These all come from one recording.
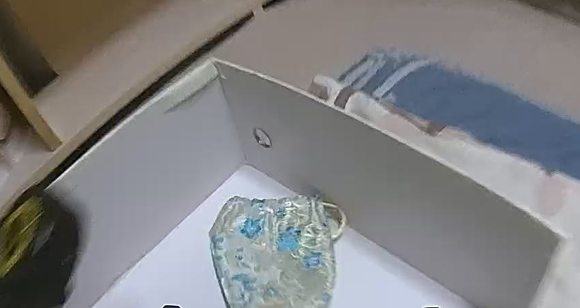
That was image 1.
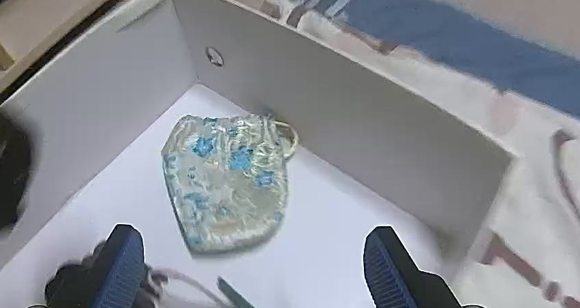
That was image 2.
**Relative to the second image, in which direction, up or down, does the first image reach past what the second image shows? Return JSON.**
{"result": "up"}

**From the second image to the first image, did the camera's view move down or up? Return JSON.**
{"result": "up"}

